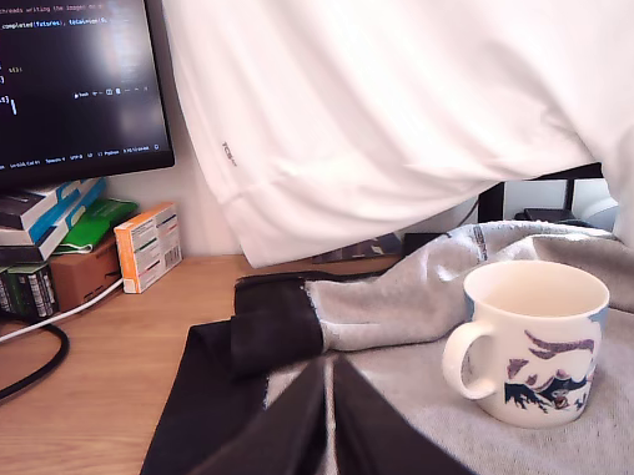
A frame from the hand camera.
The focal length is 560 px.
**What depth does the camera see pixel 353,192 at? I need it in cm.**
roughly 57.2 cm

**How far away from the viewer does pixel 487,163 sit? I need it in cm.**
roughly 53.3 cm

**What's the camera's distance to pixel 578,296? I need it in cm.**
roughly 39.6 cm

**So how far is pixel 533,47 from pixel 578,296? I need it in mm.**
roughly 215 mm

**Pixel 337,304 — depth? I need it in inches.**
roughly 20.6 in

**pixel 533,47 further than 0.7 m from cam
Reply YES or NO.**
NO

